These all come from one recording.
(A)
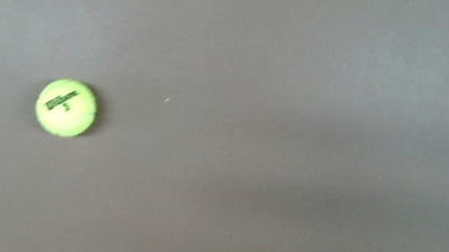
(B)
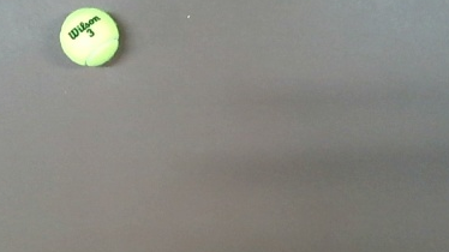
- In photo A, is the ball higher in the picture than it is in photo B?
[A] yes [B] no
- B
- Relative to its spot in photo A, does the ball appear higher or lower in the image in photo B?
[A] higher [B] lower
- A
